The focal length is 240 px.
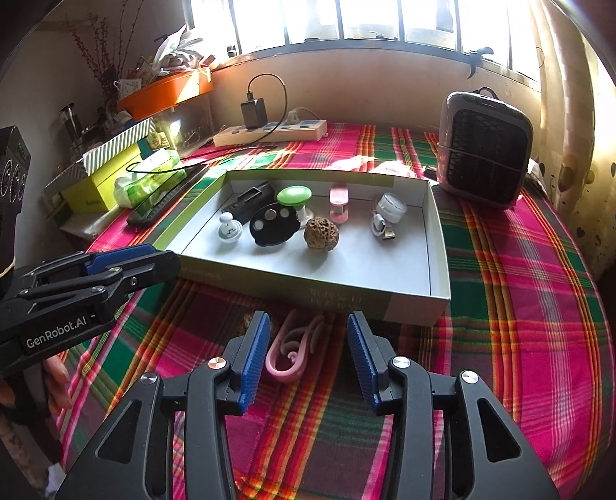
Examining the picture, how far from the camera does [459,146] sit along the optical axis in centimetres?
20.0

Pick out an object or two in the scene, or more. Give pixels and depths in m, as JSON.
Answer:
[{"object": "small heater", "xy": [485, 150], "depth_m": 0.182}, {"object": "pink hook", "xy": [293, 354], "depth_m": 0.143}]

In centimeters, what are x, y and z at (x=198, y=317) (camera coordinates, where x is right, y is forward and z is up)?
(-8.8, 17.4, -4.8)

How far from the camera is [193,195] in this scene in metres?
0.317

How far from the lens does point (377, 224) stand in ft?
0.666

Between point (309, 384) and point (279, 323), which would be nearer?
point (309, 384)

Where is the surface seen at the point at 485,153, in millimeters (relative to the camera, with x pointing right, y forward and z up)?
(195, 185, 114)

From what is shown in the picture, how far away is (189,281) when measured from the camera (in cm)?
20.0

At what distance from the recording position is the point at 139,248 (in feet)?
0.480

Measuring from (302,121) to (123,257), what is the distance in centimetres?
44.1

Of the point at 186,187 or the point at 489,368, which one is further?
the point at 186,187

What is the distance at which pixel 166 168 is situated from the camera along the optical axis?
0.351 meters

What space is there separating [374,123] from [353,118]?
2.09 inches

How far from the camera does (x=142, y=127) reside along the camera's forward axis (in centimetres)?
37.0

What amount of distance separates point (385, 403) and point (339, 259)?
0.465 feet

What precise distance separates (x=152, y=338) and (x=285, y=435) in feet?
0.438

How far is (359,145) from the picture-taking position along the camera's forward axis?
38.1cm

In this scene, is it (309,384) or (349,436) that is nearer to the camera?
(349,436)
